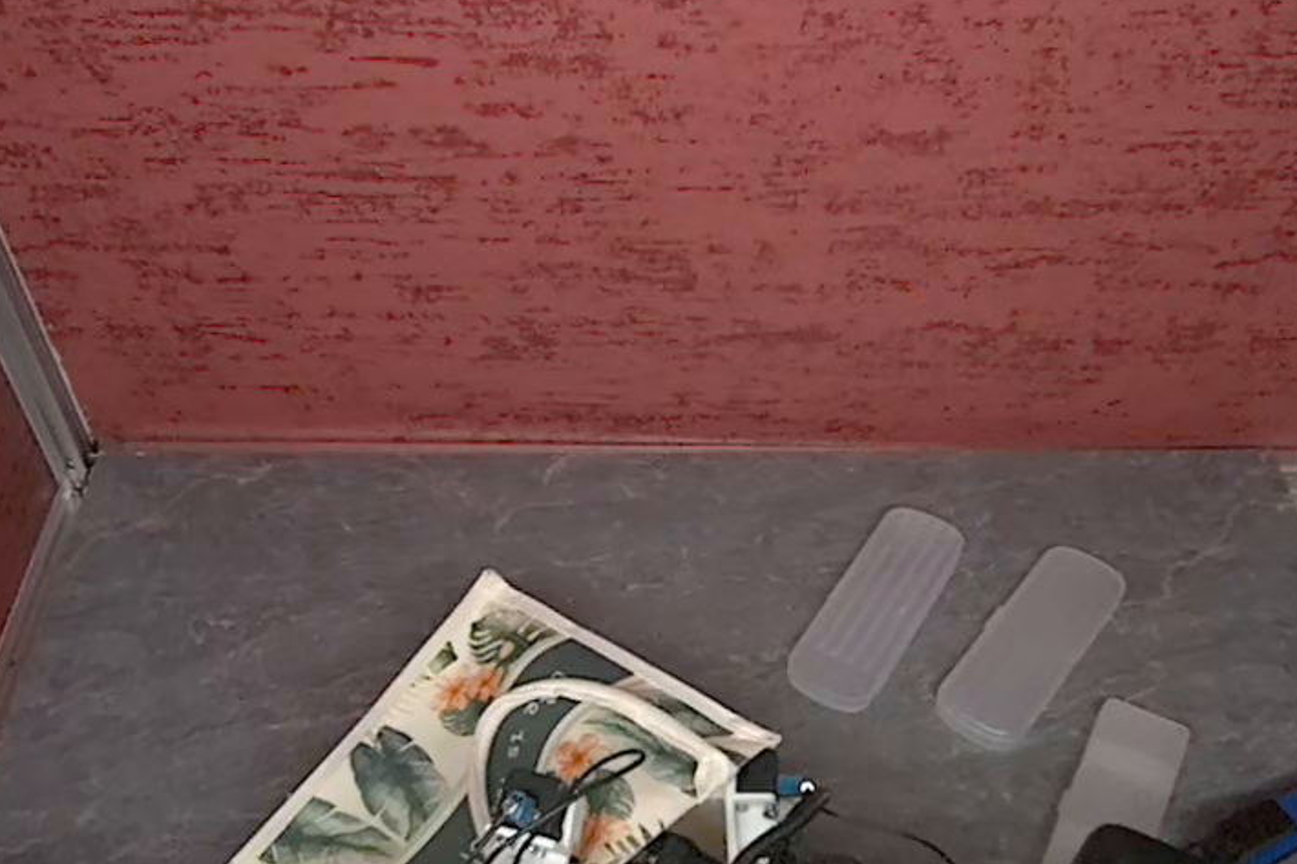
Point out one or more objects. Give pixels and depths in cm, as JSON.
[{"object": "frosted translucent pencil case", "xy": [1014, 671], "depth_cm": 107.6}]
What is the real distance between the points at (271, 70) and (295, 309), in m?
0.225
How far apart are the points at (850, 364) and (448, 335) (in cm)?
35.7
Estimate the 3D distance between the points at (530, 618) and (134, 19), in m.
0.511
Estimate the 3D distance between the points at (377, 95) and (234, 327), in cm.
27.8
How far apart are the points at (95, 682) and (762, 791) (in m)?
0.576
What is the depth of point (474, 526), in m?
1.183
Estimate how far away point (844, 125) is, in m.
0.994
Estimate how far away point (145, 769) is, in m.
1.026
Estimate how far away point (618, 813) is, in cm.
77.6
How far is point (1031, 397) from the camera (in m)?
1.213
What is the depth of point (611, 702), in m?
0.847
